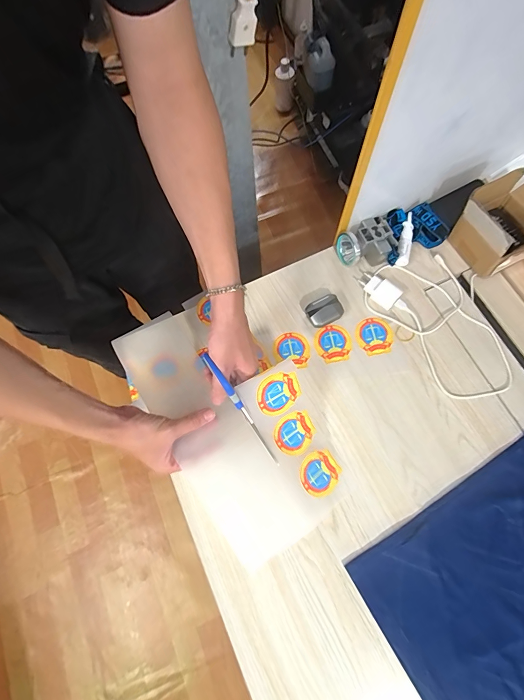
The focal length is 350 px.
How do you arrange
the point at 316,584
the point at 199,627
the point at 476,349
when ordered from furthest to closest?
the point at 199,627 → the point at 476,349 → the point at 316,584

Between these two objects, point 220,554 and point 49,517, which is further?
point 49,517

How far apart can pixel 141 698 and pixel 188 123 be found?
5.030 feet

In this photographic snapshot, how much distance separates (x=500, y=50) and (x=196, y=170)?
37.1 cm

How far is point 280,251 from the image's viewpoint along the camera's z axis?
5.181 feet

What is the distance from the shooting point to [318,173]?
162.1 centimetres

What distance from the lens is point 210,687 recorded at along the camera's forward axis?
1099 millimetres

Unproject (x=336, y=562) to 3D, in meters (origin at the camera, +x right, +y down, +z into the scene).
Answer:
(0.107, 0.306, 0.506)

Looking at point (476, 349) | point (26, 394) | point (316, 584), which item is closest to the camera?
point (26, 394)

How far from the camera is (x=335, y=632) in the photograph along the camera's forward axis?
0.482 meters

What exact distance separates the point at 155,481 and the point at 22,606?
577 mm

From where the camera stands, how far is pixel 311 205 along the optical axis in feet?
5.165

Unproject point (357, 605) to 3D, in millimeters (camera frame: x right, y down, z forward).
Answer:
(134, 356, 492)

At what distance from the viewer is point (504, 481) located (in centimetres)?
52.8

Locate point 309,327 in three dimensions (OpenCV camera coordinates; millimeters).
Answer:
(84, -39, 613)

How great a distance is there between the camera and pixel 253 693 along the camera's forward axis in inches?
18.30

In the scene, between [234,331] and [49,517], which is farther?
[49,517]

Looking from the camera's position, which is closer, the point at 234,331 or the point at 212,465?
the point at 234,331

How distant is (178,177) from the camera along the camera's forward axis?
39.0 cm

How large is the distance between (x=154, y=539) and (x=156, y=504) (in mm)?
112

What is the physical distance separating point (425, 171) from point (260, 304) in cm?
35.9

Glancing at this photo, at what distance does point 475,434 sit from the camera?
0.551m

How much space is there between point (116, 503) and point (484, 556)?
1149mm
